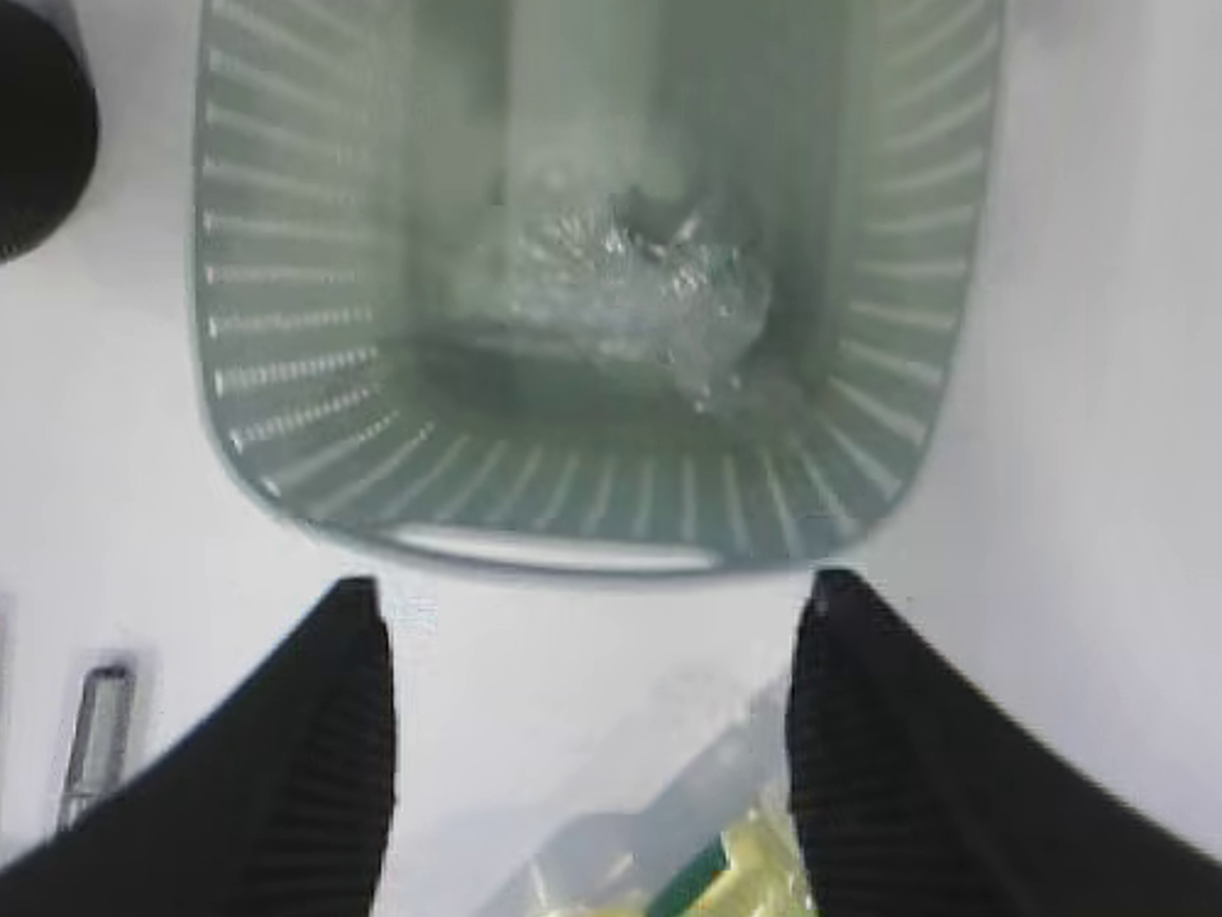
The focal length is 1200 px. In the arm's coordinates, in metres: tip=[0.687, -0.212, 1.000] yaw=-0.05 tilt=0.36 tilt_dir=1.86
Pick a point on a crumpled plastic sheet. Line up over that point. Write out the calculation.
Crumpled plastic sheet: at (631, 277)
Spot straight below the gripper: (665, 390)
Error right in the picture: about -0.007 m
Error up in the picture: about 0.030 m
Picture right, in the arm's axes = (cos(yaw), sin(yaw)) = (cos(-0.05), sin(-0.05)) = (0.999, -0.050)
Picture up, in the arm's axes = (-sin(yaw), cos(yaw)) = (0.050, 0.999)
Move = error right * picture right + error up * picture up = -0.007 * (0.999, -0.050) + 0.030 * (0.050, 0.999) = (-0.005, 0.030) m
Target = tip + move = (0.687, -0.212) + (-0.005, 0.030) = (0.682, -0.182) m
Distance to move = sqrt((-0.005)^2 + 0.030^2) = 0.030 m
Lined up to begin with (within 0.02 m)? 0.030 >= 0.02, so no
